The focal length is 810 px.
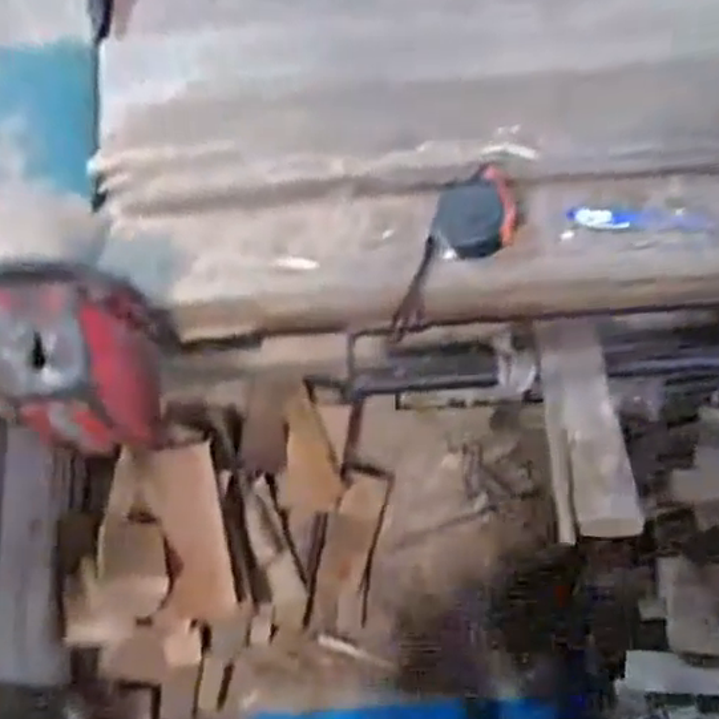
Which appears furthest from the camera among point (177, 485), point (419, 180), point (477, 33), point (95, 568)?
point (177, 485)

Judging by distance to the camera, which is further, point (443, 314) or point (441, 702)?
point (441, 702)

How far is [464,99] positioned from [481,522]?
0.754 m

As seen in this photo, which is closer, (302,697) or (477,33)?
(477,33)

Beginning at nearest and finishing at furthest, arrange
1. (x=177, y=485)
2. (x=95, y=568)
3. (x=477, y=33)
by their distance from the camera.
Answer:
(x=477, y=33) → (x=95, y=568) → (x=177, y=485)

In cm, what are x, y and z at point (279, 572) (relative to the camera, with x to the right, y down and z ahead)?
(-12.9, 34.9, 129.4)

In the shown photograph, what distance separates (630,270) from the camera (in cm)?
77.0

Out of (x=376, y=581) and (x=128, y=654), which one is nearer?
(x=128, y=654)

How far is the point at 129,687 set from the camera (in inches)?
47.62

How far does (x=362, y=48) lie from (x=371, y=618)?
2.890 ft

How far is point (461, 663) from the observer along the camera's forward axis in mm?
1309

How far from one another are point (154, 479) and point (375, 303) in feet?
2.091

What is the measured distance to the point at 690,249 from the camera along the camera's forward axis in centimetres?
74.0

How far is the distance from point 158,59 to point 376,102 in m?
0.217

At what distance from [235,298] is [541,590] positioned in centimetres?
80.6

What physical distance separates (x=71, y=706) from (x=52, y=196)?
75.4cm

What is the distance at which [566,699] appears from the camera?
48.76 inches

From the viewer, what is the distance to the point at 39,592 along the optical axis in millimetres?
1177

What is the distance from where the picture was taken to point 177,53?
2.830 ft

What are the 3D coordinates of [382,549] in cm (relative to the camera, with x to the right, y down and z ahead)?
(3.9, 32.9, 136.1)

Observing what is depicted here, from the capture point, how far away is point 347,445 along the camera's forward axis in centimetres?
139.7

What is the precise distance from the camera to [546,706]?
4.101 feet

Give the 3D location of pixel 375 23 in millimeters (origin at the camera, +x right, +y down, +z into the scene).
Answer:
(18, -324, 874)
